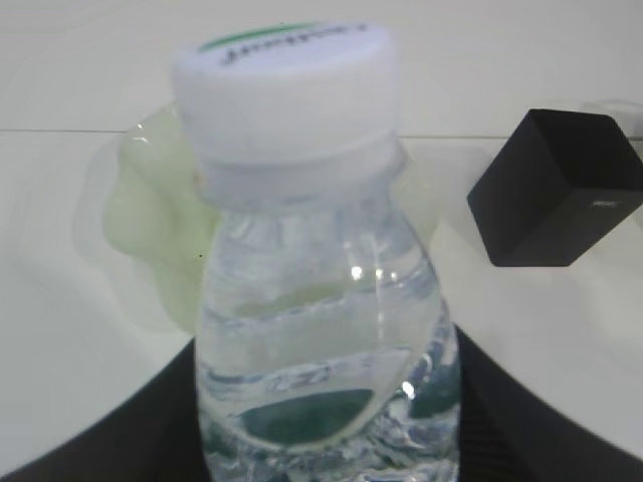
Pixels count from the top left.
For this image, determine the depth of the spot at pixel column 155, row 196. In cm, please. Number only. 33.4
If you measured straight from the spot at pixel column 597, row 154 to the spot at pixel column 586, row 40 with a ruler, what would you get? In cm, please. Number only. 39.7
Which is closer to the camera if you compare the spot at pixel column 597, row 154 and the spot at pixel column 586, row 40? spot at pixel column 597, row 154
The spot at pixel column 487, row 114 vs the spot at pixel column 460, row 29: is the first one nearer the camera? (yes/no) Yes
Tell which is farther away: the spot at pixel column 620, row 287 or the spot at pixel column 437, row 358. spot at pixel column 620, row 287
